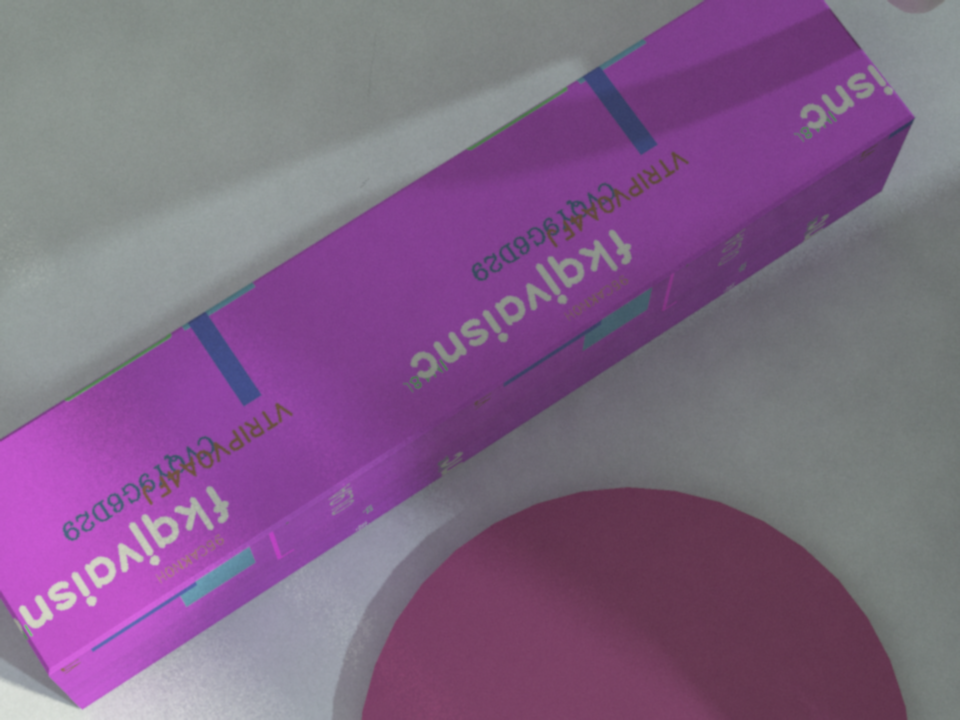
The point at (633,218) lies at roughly 17.6 inches from the camera.
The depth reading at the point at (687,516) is 18.5 inches.
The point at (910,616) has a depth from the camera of 18.4 inches.
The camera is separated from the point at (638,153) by 17.8 inches.
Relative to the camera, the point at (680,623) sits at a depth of 18.2 inches.
